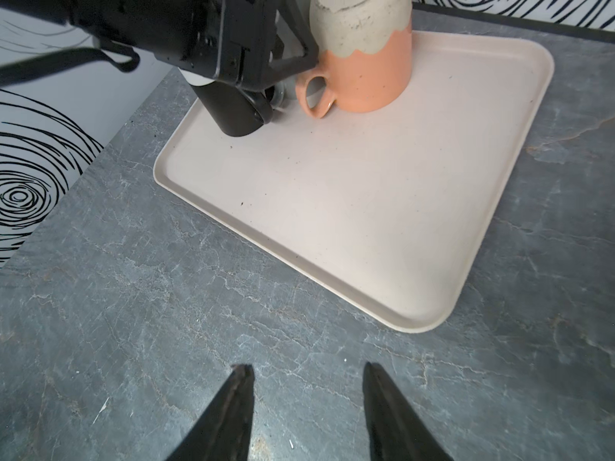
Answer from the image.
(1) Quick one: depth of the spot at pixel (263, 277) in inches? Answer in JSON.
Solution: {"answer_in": 10.1}
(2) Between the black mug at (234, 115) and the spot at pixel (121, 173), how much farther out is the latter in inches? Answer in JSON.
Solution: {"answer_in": 3.6}
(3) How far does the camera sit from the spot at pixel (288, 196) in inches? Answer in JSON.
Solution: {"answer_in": 10.8}
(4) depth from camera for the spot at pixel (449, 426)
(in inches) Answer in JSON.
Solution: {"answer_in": 6.8}
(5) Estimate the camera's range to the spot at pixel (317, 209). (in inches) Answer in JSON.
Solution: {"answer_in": 10.1}
